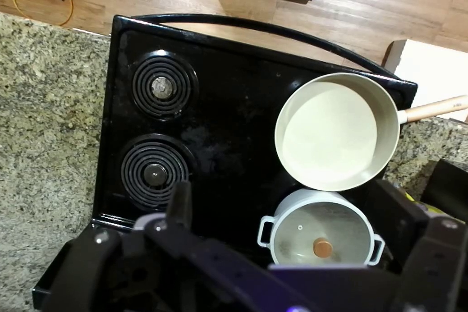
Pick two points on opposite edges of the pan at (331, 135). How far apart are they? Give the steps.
Physical span ≈ 19.6 cm
Edges: (333, 73), (392, 154)
Span in pixels = √((392 - 333)² + (154 - 73)²) = 100 px
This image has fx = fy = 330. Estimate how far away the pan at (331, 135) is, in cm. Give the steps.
Depth = focal length × physical span / span in pixels = 330 × 19.6 / 100 = 64.7 cm
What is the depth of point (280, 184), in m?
0.752
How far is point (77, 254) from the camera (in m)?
0.100
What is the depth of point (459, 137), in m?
0.770
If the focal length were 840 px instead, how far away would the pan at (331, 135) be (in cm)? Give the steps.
Depth = focal length × physical span / span in pixels = 840 × 19.6 / 100 = 164.6 cm
